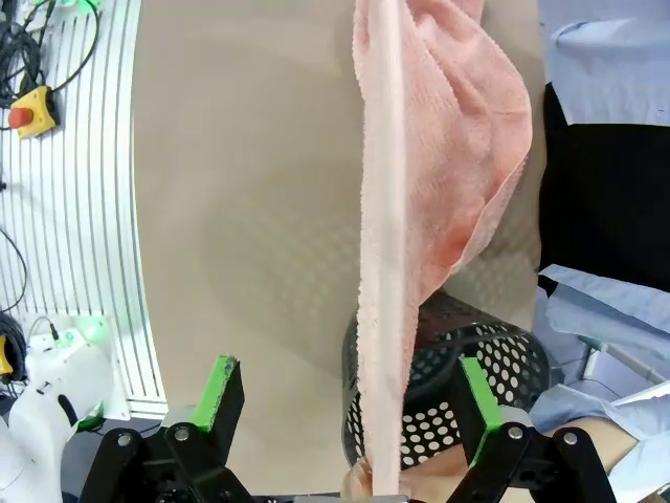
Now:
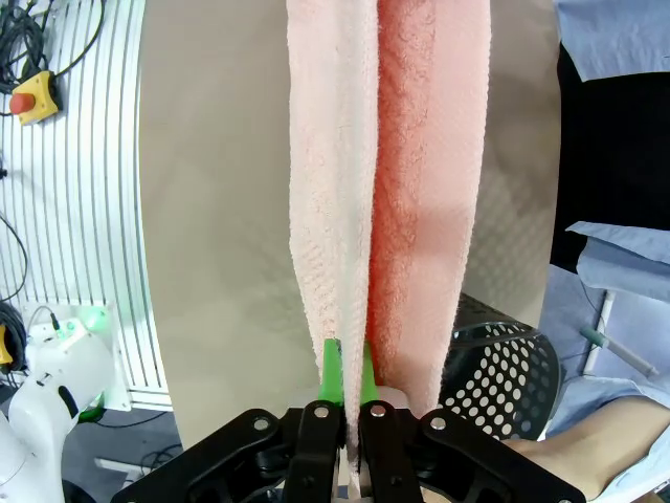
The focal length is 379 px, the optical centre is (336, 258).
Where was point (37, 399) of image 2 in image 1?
[37, 407]
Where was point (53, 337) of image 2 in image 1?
[53, 348]
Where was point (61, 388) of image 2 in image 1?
[60, 396]
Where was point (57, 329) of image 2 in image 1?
[56, 339]
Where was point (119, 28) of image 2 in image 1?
[114, 44]
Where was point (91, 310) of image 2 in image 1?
[90, 321]
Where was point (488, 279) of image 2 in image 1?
[478, 283]
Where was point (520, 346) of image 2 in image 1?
[510, 348]
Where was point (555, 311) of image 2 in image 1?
hidden
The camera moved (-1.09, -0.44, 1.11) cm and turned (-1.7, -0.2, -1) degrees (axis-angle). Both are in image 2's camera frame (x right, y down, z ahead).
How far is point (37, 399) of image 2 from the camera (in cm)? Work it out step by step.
Same point in image 1: (37, 407)
Lens distortion: too large to triangulate
Depth by eye ≈ 42.2 cm
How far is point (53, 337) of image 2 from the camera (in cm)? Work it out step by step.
Same point in image 1: (53, 348)
Lens distortion: too large to triangulate
Depth by eye ≈ 57.6 cm
